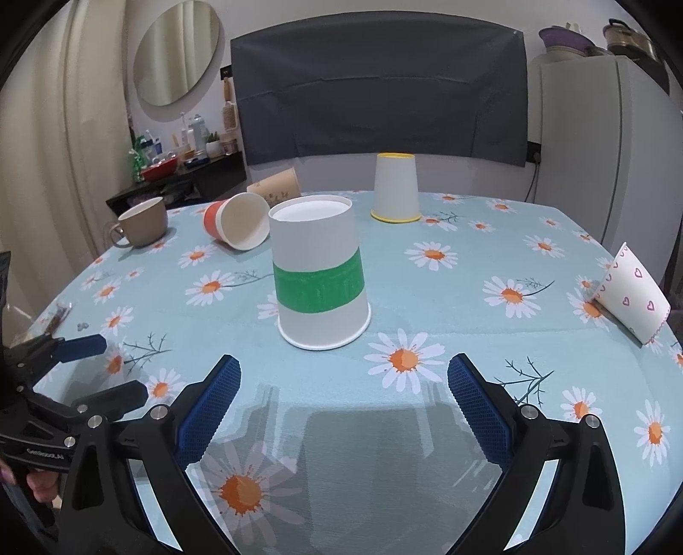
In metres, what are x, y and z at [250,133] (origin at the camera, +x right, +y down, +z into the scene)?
(-0.371, -0.627, 0.913)

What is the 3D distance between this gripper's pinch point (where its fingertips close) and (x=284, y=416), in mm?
55

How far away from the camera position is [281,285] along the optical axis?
16.7cm

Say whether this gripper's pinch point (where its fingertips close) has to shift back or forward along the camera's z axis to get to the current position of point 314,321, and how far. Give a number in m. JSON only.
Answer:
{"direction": "forward", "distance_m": 0.042}

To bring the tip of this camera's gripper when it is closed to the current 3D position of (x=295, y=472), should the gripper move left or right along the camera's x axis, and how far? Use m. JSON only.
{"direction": "left", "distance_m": 0.025}

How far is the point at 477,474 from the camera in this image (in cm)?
9.8

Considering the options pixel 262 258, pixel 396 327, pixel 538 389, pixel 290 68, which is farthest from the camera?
pixel 290 68

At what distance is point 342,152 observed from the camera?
0.912 meters

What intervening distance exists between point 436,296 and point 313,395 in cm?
13.5

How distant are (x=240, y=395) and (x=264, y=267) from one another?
15.9cm

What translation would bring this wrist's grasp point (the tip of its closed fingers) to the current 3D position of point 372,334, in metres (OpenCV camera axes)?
(0.022, 0.000, 0.061)

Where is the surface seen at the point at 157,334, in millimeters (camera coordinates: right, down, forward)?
(-172, 47, 201)

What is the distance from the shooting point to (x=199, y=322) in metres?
0.213

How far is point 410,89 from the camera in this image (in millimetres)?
724

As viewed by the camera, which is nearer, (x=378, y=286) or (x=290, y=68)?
(x=378, y=286)

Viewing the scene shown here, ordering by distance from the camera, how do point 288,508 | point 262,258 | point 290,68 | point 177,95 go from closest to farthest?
point 288,508, point 262,258, point 290,68, point 177,95

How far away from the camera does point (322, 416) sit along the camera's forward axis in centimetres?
14.0

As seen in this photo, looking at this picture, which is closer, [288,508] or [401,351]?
[288,508]

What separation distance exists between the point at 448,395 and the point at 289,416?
9.7 centimetres

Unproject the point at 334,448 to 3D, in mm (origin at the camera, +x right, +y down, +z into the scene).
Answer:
(-3, 89, 123)

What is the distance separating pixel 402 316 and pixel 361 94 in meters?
0.909

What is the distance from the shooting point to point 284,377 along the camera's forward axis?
16.5 cm

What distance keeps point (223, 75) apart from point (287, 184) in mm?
894

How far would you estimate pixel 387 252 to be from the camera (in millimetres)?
287

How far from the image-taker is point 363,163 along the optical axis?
92.6 cm

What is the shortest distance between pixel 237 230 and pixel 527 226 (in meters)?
0.434

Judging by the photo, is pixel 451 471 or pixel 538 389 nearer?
pixel 451 471
